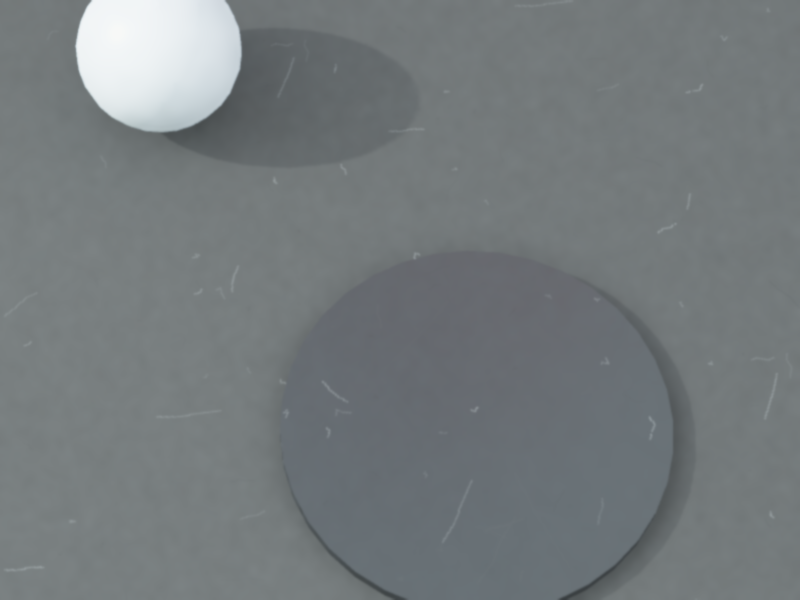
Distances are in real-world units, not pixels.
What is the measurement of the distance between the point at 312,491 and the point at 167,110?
4.16 inches

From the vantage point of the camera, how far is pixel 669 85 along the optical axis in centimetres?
62.1

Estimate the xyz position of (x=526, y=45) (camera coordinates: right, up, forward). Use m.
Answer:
(0.035, 0.070, 0.625)

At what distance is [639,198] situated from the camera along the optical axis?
604mm

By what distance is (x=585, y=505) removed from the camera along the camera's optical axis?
560 millimetres

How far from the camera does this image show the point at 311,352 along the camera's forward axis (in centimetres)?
57.7

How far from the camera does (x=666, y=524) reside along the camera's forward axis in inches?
22.17

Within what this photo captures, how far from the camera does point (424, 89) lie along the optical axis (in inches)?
24.31

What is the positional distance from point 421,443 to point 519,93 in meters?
0.109

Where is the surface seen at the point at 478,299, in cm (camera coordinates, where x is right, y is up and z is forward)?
(2.0, 0.0, 58.5)

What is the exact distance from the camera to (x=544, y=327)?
58.2 centimetres

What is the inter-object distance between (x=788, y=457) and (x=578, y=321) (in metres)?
0.063

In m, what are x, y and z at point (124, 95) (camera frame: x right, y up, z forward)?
(-0.070, 0.052, 0.580)

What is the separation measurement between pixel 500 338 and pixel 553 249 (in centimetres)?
3.2

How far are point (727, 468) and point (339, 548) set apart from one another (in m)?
0.100

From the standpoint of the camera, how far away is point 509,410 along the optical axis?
0.571 m

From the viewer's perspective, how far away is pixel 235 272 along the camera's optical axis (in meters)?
0.591

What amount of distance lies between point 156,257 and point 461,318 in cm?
8.1
